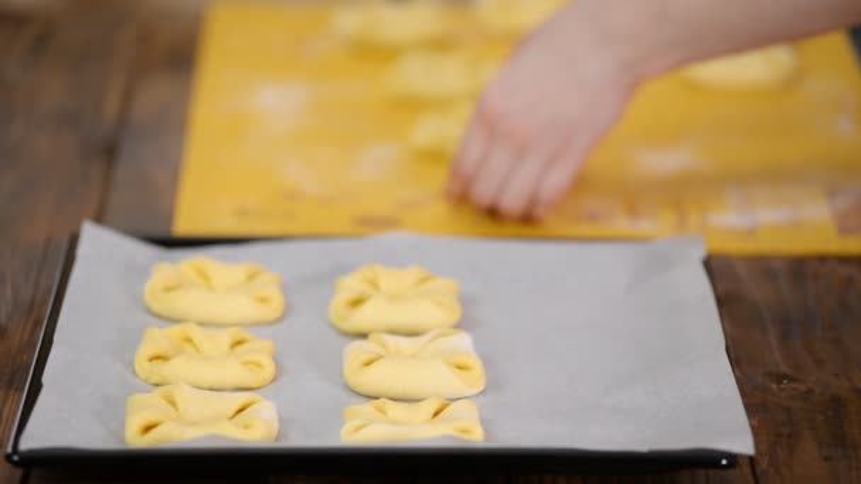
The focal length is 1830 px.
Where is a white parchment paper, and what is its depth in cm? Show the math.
Pixel: (519, 320)
Opposite edges: (60, 337), (722, 348)
Span in the image = √((722 - 60)² + (348 - 337)²) = 662 px
True span ≈ 40.3 cm
Distance = focal length × true span / span in the image = 1830 × 40.3 / 662 = 111.4 cm
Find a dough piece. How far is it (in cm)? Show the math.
Pixel: (197, 416)
Opposite edges: (126, 416), (276, 415)
Span in the image = √((276 - 126)² + (416 - 415)²) = 150 px
True span ≈ 8.4 cm
Distance = focal length × true span / span in the image = 1830 × 8.4 / 150 = 102.5 cm
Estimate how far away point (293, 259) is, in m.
1.200
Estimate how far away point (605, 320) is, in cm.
114.4
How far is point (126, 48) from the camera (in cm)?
157.0
